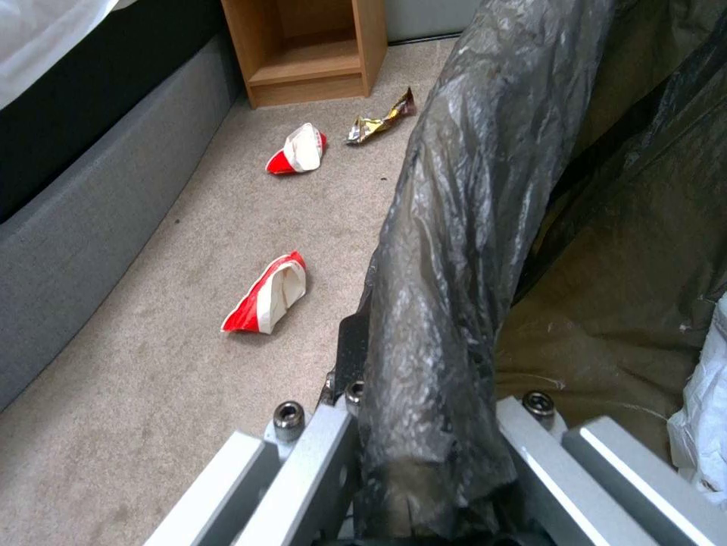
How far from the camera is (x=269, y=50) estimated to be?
3.768ft

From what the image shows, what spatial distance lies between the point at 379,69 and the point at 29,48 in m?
0.830

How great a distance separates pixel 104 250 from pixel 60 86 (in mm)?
205

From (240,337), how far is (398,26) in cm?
93.9

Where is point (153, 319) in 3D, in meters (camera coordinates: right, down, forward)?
(-0.362, 0.053, 0.639)

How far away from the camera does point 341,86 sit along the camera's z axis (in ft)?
3.419

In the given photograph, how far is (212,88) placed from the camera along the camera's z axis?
0.949 metres

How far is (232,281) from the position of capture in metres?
0.673

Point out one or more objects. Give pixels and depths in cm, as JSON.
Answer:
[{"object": "nightstand", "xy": [311, 45], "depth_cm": 115.5}]

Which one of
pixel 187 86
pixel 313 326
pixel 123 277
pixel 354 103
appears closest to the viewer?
pixel 313 326

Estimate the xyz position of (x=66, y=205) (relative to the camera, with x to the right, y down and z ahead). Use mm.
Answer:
(-472, -88, 587)

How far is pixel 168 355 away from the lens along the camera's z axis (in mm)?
591

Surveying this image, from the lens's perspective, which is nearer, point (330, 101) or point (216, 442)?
point (216, 442)

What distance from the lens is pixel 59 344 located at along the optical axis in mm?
603

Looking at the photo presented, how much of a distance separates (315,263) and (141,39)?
486 millimetres

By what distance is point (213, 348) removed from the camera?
1.931 ft

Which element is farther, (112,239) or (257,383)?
(112,239)

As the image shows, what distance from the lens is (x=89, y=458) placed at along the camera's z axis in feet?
1.645
